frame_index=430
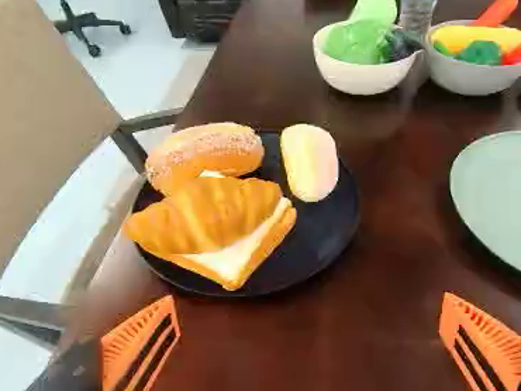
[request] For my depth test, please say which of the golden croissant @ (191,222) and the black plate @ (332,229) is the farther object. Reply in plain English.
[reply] Looks like the black plate.
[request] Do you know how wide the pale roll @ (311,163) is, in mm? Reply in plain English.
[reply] About 61 mm across.
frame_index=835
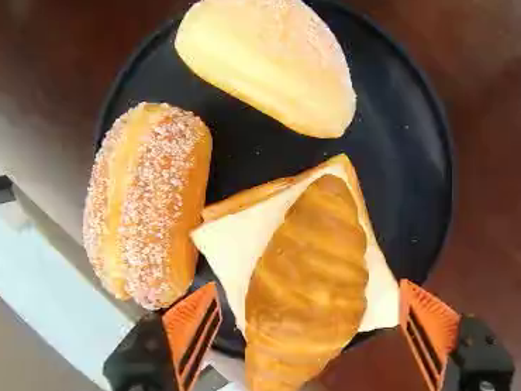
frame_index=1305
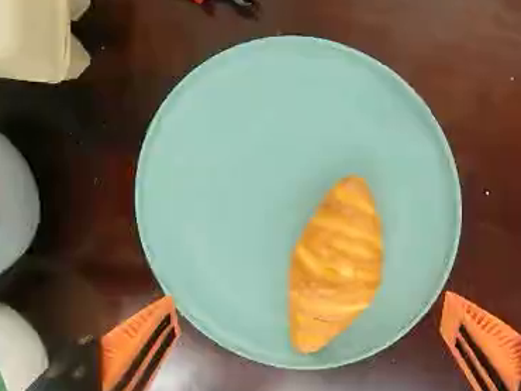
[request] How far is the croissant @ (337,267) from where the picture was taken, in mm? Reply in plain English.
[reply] The camera is 231 mm from the croissant @ (337,267).
